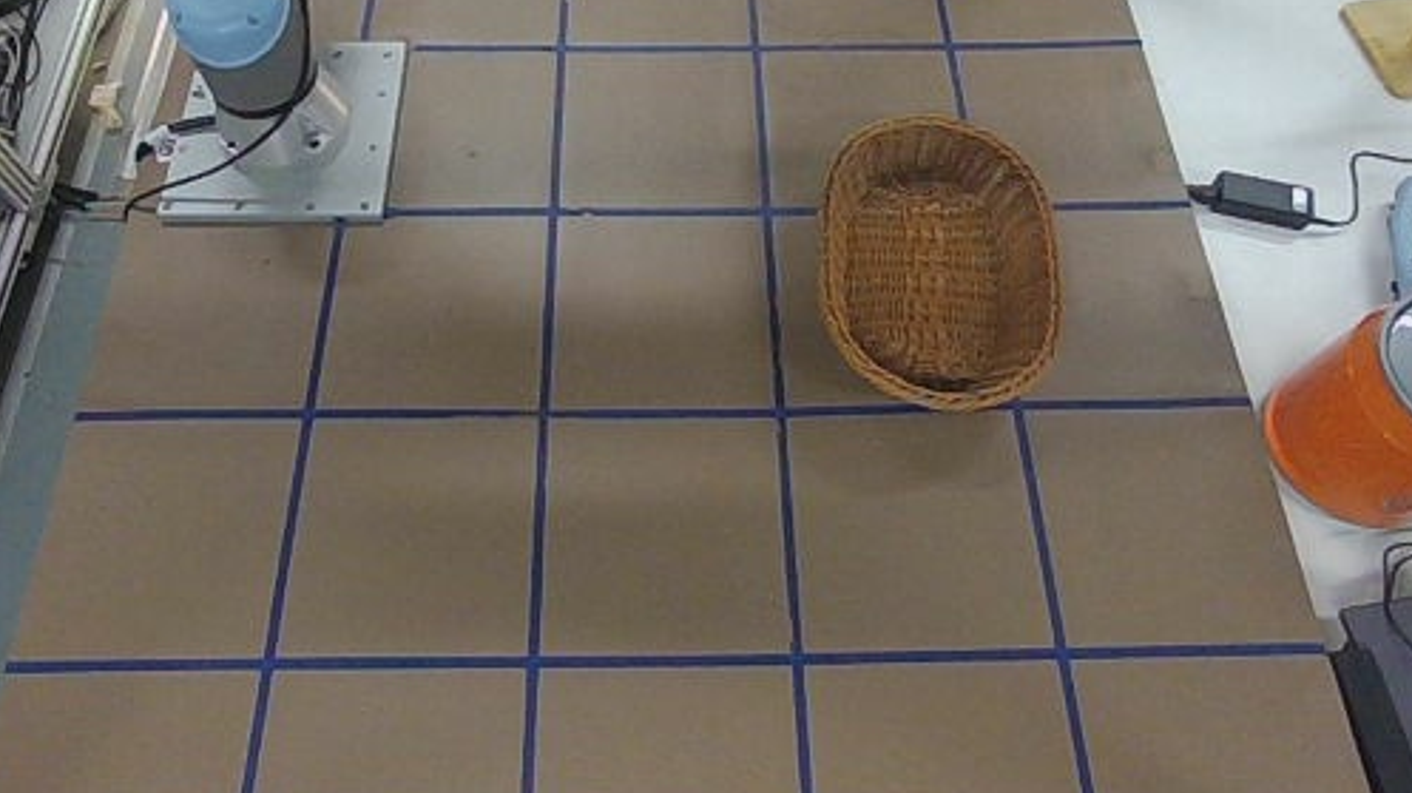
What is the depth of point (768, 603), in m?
0.97
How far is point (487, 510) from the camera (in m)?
1.02
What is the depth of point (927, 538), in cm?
100.0
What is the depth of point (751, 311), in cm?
112.0
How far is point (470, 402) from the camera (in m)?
1.07
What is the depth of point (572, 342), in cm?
110.4
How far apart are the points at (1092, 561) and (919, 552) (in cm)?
16.2
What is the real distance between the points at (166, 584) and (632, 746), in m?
0.46
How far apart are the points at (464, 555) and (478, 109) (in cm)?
53.3
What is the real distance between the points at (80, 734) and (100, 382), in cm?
34.0
